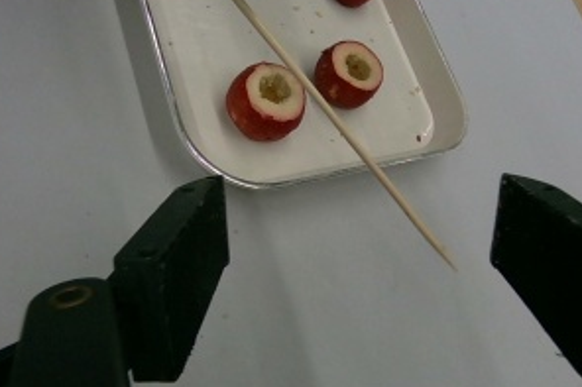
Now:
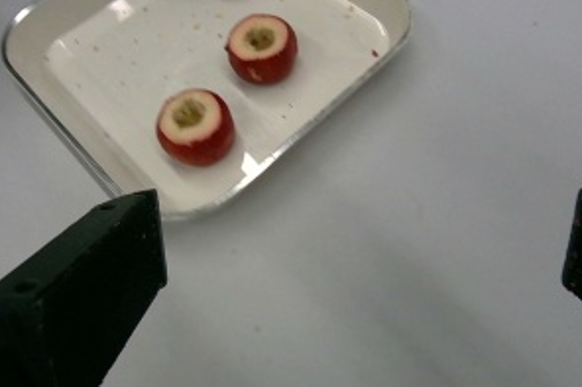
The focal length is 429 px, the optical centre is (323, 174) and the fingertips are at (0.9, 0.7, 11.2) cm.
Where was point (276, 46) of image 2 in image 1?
[367, 83]
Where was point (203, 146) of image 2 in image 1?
[271, 125]
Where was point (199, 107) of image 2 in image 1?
[283, 88]
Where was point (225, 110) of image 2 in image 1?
[303, 107]
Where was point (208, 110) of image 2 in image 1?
[292, 97]
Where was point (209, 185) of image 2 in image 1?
[243, 157]
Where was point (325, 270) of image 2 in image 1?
[304, 294]
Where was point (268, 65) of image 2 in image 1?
[352, 93]
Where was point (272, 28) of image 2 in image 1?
[370, 66]
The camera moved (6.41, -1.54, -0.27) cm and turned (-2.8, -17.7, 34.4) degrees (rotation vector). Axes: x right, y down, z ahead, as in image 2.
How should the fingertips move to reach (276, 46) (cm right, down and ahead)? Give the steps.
Same point in image 1: (367, 83)
Lens distortion: small
Corrected for the turn = (367, 83) rotated by (2.8, 17.7, -34.4) degrees = (430, 6)
Parallax in x = 430 - 276 = 154 px
Pixels from centre = 430 - 323 = 107 px
Depth = (focal length * move right - pixels from centre * move ahead) / parallax = (429 * 6.41 - 107 * (-0.27)) / 154 = (2749.89 - (-28.89)) / 154 = 2778.78 / 154 = 18.0 cm
Right of the camera = (x - centre x) * depth / focal length = (276 - 323) * 18.0 / 429 = -2.0 cm
Down from the camera = (y - centre y) * depth / focal length = (46 - 174) * 18.0 / 429 = -5.4 cm
From the fingertips = (right, down, depth) - fingertips = (-2.0, -5.4, 18.0) - (0.9, 0.7, 11.2) = (-2.9, -6.1, 6.8) cm
Between the fingers? no
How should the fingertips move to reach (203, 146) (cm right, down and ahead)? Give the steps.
Same point in image 1: (271, 125)
Lens distortion: small
Corrected for the turn = (271, 125) rotated by (2.8, 17.7, -34.4) degrees = (372, 104)
Parallax in x = 372 - 203 = 169 px
Pixels from centre = 372 - 323 = 49 px
Depth = (focal length * move right - pixels from centre * move ahead) / parallax = (429 * 6.41 - 49 * (-0.27)) / 169 = (2749.89 - (-13.23)) / 169 = 2763.12 / 169 = 16.3 cm
Right of the camera = (x - centre x) * depth / focal length = (203 - 323) * 16.3 / 429 = -4.6 cm
Down from the camera = (y - centre y) * depth / focal length = (146 - 174) * 16.3 / 429 = -1.1 cm
From the fingertips = (right, down, depth) - fingertips = (-4.6, -1.1, 16.3) - (0.9, 0.7, 11.2) = (-5.5, -1.8, 5.1) cm
Between the fingers? no
